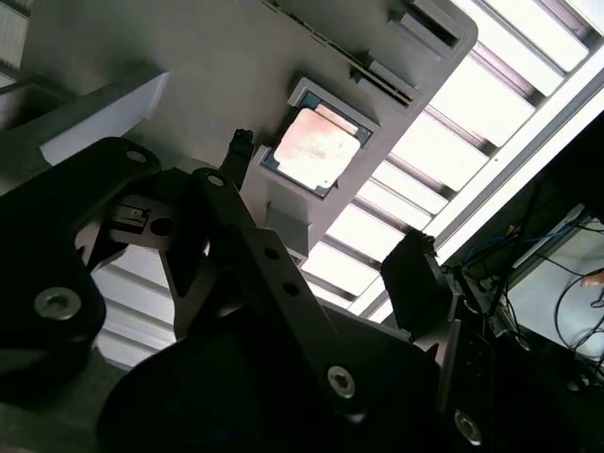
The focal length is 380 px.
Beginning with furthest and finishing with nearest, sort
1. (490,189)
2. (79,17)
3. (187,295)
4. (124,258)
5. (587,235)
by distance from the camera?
(587,235), (124,258), (490,189), (79,17), (187,295)

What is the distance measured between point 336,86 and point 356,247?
0.126 metres

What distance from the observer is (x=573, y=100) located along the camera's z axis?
23.1 centimetres

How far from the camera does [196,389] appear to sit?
0.198ft

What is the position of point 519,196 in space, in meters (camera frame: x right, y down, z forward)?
(0.719, -0.092, 1.219)

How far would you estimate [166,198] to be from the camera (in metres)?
0.100

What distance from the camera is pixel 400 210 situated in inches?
10.88

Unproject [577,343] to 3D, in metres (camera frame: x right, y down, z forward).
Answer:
(1.041, 0.449, 1.392)

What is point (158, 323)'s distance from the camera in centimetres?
34.3

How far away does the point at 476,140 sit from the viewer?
247mm

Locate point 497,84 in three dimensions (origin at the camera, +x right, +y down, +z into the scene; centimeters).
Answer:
(12.0, -8.6, 22.6)

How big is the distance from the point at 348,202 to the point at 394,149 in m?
0.047

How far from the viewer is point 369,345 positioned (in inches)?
3.34

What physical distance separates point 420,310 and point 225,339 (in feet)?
0.248

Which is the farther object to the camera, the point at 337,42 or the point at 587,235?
the point at 587,235

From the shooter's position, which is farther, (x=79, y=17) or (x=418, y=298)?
(x=79, y=17)

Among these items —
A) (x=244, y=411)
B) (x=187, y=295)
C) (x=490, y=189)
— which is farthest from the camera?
(x=490, y=189)

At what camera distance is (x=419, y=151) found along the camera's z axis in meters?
0.251

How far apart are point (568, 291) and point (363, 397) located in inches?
58.97

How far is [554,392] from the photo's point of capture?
0.088 m

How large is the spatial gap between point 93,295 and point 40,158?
0.250ft

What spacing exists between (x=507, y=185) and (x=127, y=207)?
0.254 m

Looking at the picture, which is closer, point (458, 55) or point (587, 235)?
point (458, 55)
